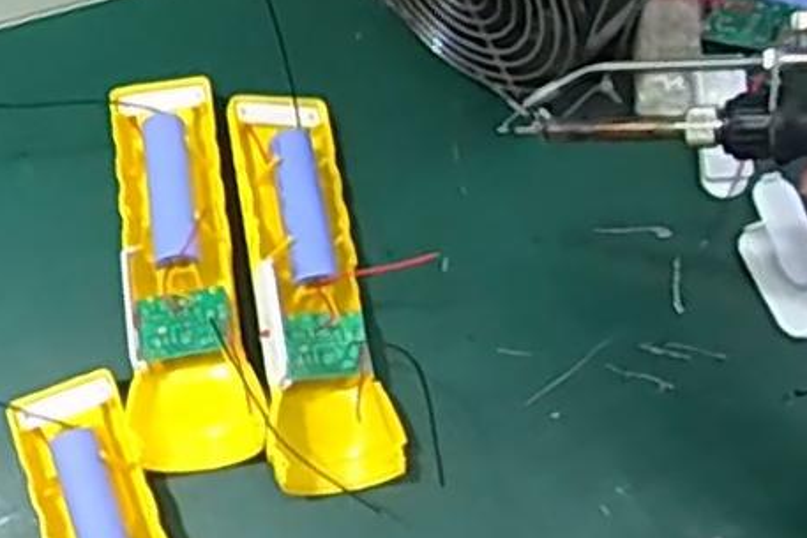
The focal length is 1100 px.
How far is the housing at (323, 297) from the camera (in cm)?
44.2
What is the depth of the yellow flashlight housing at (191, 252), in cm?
44.5
